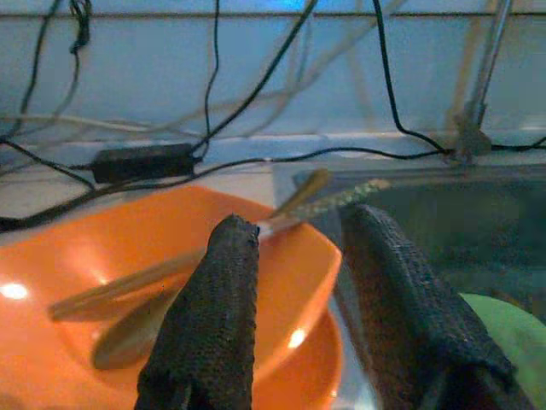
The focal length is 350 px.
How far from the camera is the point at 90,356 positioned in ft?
0.658

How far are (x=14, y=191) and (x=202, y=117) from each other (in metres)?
0.258

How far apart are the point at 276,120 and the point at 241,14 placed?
0.487ft

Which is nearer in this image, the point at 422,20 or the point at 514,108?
the point at 422,20

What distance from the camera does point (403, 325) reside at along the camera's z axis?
63mm

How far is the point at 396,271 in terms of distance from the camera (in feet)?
0.229

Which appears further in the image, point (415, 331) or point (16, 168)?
point (16, 168)

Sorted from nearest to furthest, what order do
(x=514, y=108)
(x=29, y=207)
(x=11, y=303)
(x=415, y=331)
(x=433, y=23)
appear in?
(x=415, y=331), (x=11, y=303), (x=29, y=207), (x=433, y=23), (x=514, y=108)

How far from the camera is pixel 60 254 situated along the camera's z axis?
0.229 meters

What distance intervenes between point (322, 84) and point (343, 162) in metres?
0.118

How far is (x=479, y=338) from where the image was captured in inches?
2.26

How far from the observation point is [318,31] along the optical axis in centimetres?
44.6

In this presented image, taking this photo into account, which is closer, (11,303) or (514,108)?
(11,303)

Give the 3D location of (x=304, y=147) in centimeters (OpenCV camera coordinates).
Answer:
(4.2, -9.0, 53.0)

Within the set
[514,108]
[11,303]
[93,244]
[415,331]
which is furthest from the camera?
[514,108]

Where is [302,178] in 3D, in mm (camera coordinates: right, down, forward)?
(34, -38, 473)

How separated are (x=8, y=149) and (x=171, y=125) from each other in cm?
22.4

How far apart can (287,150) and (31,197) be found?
344 mm

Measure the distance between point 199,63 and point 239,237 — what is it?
423 mm

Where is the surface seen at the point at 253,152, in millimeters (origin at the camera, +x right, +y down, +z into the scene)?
(-36, -81, 521)

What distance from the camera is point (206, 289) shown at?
68 millimetres

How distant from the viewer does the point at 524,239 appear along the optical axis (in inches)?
20.94

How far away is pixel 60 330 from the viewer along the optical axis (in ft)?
0.669
